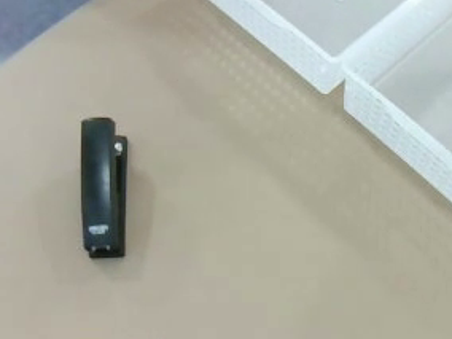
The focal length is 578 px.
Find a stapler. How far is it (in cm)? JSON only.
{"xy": [101, 188], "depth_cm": 47.0}
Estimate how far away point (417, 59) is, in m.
0.60
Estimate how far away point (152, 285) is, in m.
0.49
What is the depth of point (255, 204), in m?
0.52
